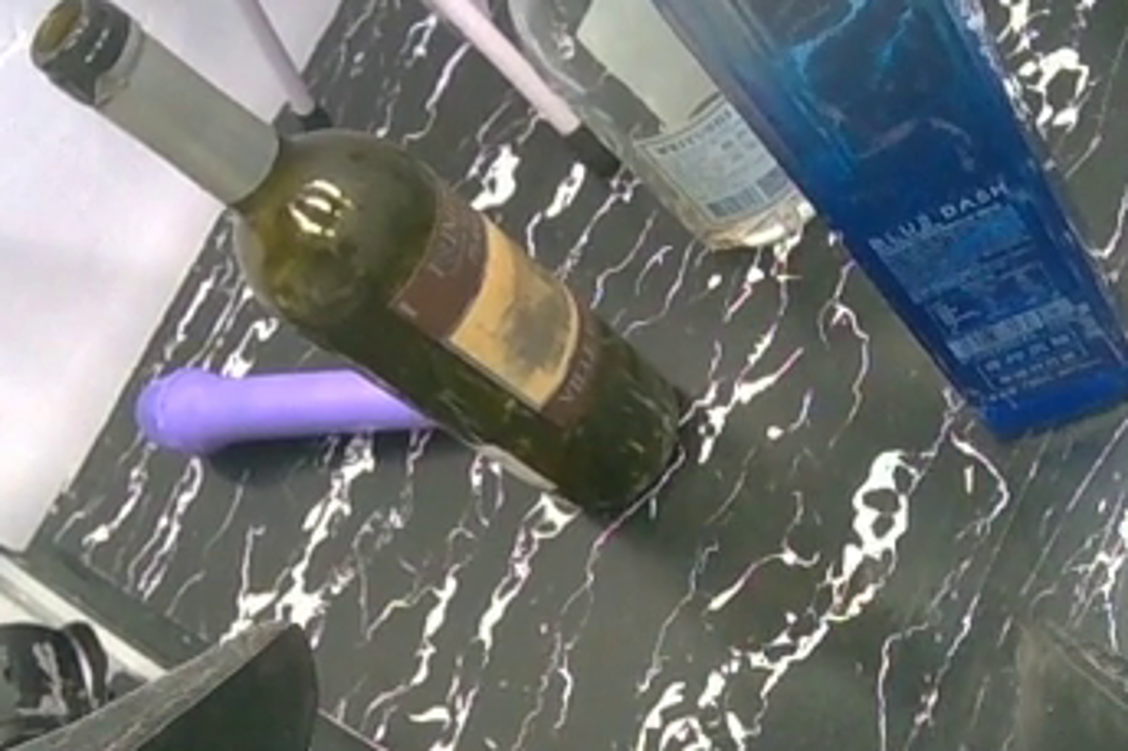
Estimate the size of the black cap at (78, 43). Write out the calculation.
Real size ≈ 2.7 cm
Endpoints: (55, 82), (104, 1)
Apparent size = sqrt((104 - 55)^2 + (82 - 1)^2) = 95 px
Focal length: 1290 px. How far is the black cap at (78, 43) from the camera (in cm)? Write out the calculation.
Depth = focal length * real size / apparent size = 1290 * 2.7 / 95 = 36.7 cm
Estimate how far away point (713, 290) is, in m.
0.59
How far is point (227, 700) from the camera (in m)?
0.12
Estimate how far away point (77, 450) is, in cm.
86.3
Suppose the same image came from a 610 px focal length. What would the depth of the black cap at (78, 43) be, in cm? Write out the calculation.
Depth = focal length * real size / apparent size = 610 * 2.7 / 95 = 17.3 cm
